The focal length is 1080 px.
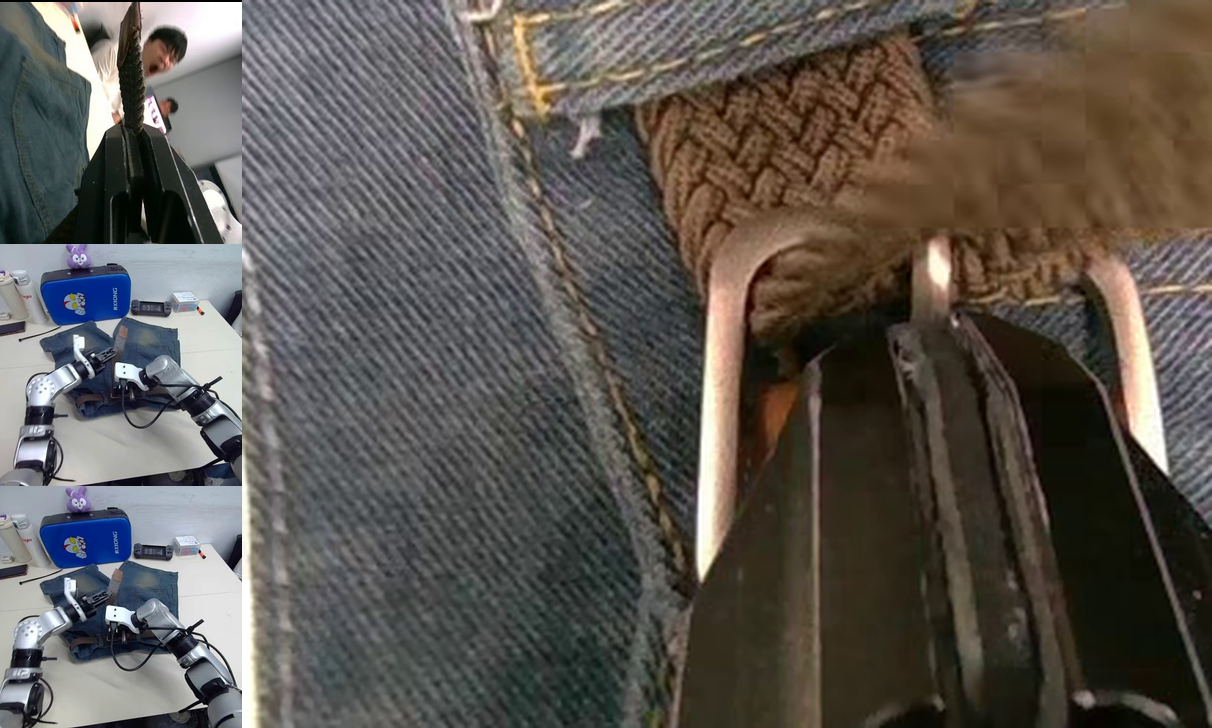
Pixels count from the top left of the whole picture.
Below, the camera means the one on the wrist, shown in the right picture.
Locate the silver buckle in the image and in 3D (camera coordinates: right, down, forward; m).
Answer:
[719, 386], at (0.000, 0.002, 0.090)

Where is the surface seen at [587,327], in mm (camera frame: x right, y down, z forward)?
(-12, -3, 101)

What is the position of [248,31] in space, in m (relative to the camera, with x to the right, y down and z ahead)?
(-0.046, -0.032, 0.108)

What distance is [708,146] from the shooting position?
96 mm

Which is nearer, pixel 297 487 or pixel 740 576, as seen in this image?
pixel 740 576

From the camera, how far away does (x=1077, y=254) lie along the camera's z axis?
0.10m

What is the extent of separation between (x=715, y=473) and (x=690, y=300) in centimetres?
1.9

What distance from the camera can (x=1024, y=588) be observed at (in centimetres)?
6.1

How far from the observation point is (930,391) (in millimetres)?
73

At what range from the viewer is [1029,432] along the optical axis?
68mm

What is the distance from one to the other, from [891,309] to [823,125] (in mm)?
18

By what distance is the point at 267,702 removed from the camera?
0.10 metres

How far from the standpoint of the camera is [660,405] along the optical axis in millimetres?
99

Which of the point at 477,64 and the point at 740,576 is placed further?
the point at 477,64

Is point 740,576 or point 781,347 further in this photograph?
point 781,347

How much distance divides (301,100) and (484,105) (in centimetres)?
1.8

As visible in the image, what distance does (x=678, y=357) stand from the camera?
0.327 feet

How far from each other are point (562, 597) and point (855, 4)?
59 millimetres
